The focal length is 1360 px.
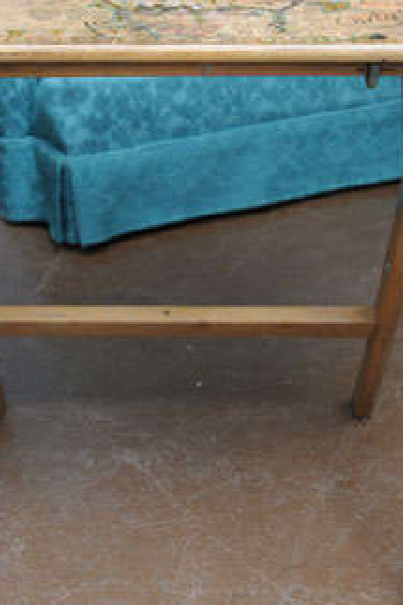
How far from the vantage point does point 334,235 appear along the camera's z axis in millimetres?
2843

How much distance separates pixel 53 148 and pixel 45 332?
792mm

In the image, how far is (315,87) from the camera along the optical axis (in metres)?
2.87

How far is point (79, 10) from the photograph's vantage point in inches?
61.0

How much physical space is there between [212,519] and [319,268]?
819 mm

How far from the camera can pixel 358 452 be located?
2.17 metres

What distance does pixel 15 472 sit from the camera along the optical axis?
2122 millimetres

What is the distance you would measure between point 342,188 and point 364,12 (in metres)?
1.50

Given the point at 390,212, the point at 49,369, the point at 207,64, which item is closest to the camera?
the point at 207,64

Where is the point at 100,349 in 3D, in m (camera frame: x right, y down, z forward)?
(-0.18, 0.09, 2.49)

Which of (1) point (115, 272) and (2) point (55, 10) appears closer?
(2) point (55, 10)

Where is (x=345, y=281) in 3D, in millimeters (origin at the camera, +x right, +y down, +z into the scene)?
(280, -41, 2653)

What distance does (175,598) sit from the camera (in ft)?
6.11

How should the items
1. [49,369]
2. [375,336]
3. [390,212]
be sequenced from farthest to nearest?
[390,212], [49,369], [375,336]

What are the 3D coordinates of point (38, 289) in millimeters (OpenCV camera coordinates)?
(-316, -26, 2626)

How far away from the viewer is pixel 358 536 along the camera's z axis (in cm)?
198

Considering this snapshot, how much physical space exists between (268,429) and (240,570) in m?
0.36

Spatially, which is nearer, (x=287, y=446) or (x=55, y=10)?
(x=55, y=10)

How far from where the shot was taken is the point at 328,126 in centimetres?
292

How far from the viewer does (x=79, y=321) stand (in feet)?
6.61

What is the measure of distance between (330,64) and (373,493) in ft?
2.66

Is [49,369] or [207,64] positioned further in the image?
[49,369]

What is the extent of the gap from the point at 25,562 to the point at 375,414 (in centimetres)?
66
